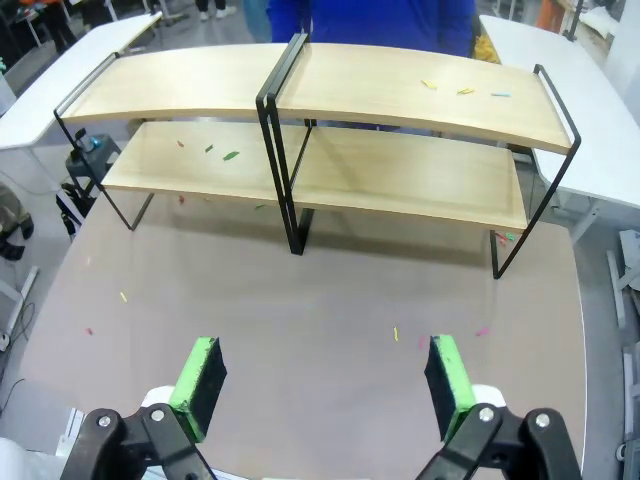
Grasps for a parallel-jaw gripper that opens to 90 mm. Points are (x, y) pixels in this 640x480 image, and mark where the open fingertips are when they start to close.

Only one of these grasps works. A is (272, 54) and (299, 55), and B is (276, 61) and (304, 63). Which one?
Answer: B

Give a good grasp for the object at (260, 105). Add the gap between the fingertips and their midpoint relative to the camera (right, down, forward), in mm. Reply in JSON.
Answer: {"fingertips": [[264, 69], [310, 67]], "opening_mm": 68, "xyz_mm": [-48, -259, 476]}

